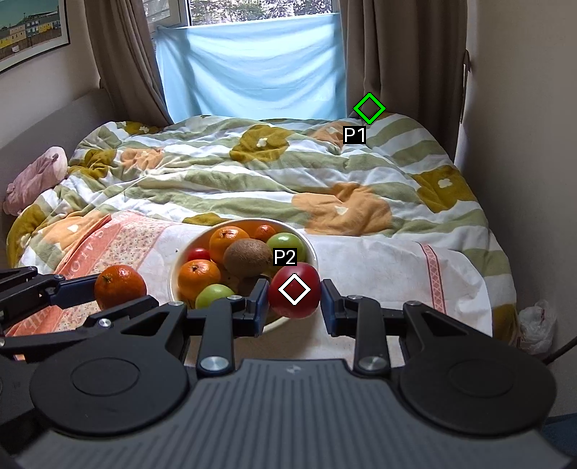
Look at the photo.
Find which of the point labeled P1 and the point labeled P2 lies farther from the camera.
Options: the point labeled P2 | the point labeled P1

the point labeled P1

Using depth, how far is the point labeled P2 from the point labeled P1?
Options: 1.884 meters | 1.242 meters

1.242 meters

